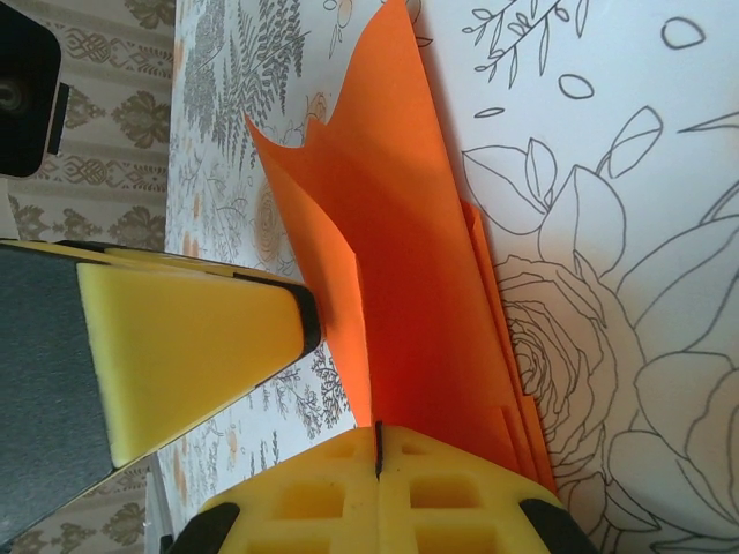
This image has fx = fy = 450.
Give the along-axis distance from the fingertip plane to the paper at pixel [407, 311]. 20 millimeters.
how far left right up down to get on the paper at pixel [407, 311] Right by 7 millimeters, then up by 21 millimeters.
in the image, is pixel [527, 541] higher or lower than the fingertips Lower.
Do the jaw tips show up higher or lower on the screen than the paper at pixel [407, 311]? Lower.
